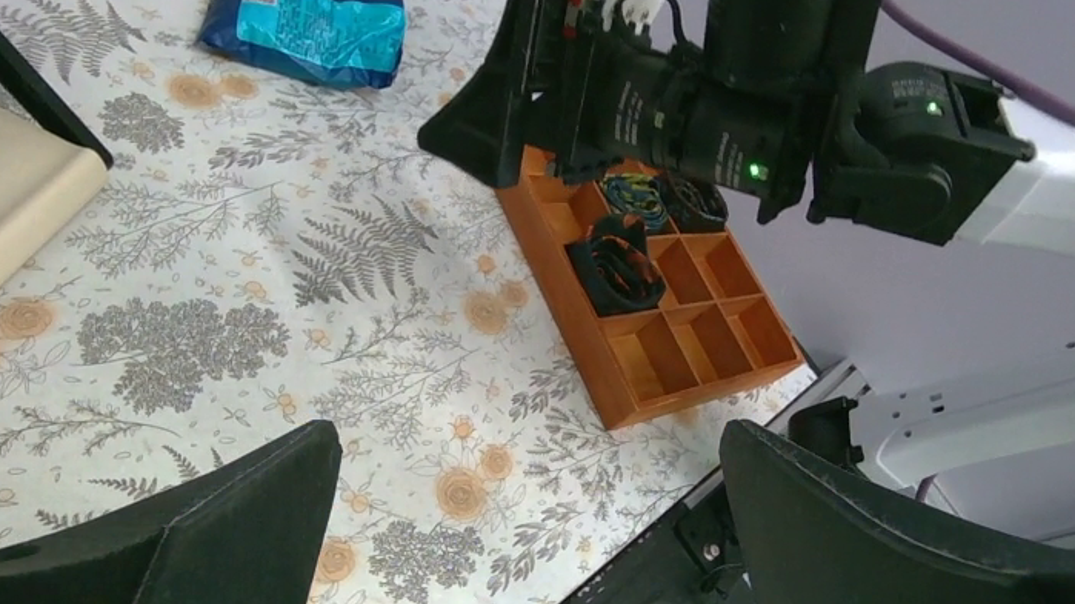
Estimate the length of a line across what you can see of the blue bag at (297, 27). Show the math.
True span ≈ 18.0 cm
Edges: (203, 27), (405, 27)
Apparent span = 405 - 203 = 202 px
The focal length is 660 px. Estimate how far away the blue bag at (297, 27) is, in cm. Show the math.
Distance = focal length * true span / apparent span = 660 * 18.0 / 202 = 58.8 cm
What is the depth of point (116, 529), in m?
0.08
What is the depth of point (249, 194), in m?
0.54
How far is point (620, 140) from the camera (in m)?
0.35
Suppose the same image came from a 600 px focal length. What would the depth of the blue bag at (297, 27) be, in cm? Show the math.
Distance = focal length * true span / apparent span = 600 * 18.0 / 202 = 53.5 cm
